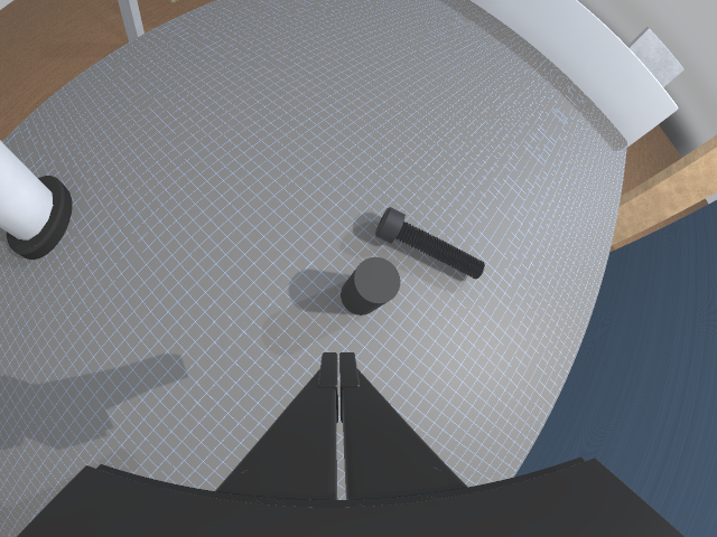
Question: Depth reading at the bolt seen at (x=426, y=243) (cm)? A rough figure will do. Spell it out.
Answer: Thirty centimetres

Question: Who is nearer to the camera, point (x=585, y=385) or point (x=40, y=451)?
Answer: Point (x=40, y=451)

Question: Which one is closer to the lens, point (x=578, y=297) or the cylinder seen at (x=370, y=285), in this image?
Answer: The cylinder seen at (x=370, y=285)

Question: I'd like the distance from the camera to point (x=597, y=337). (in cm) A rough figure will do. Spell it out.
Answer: Sixty-five centimetres

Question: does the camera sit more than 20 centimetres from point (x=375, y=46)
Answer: Yep

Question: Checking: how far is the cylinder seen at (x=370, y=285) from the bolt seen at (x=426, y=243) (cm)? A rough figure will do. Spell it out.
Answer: Nine centimetres

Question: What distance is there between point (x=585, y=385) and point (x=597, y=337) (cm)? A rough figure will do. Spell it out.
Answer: Fourteen centimetres

